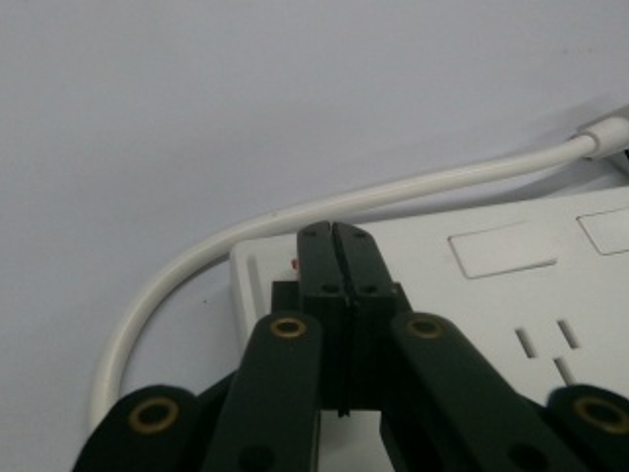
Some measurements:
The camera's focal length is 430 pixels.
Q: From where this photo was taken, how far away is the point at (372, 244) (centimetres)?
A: I'd estimate 9.4 centimetres.
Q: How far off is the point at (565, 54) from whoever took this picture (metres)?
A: Its depth is about 0.225 metres.
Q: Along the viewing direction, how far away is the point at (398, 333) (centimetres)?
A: 7.1 centimetres from the camera.
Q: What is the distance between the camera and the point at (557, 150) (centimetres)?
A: About 15.8 centimetres.
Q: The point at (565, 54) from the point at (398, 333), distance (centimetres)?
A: That's roughly 22.1 centimetres.
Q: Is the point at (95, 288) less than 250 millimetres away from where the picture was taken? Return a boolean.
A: True
